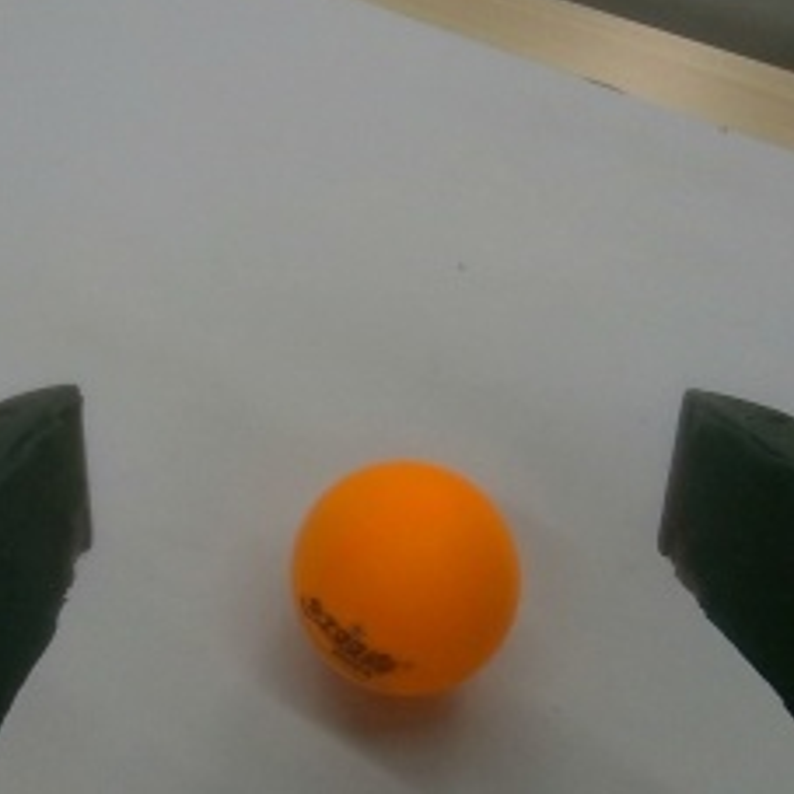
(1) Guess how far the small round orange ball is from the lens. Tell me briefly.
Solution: The small round orange ball lies at roughly 5 inches from the camera.
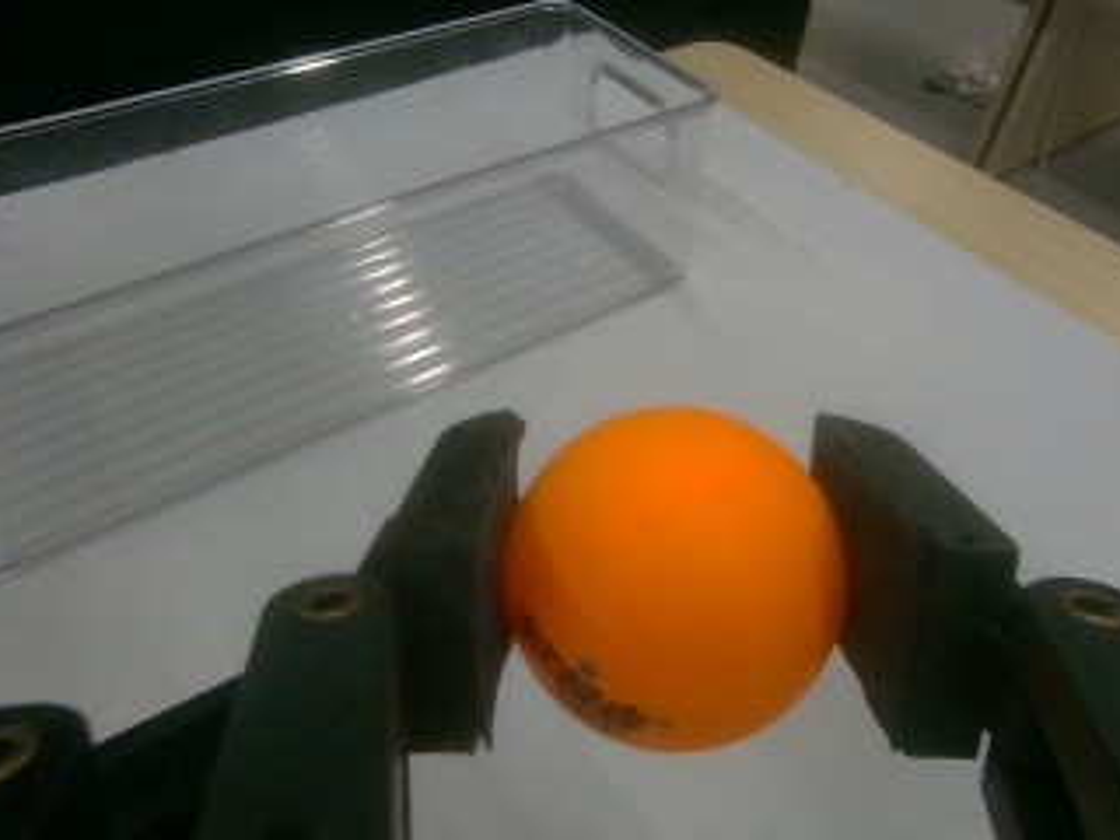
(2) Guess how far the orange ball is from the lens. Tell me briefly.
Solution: The orange ball lies at roughly 3 inches from the camera.
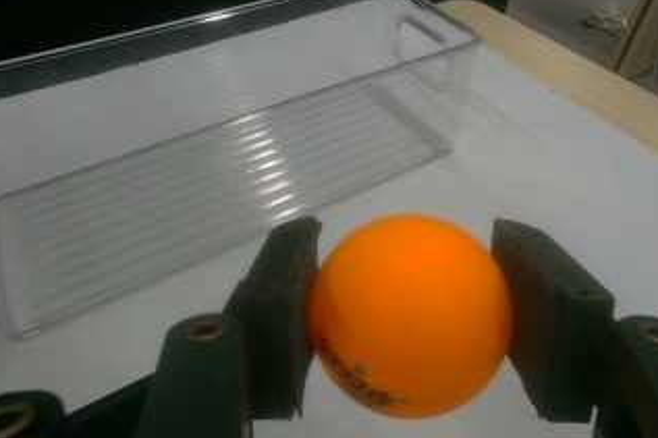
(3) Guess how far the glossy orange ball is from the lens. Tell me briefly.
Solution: The glossy orange ball lies at roughly 3 inches from the camera.
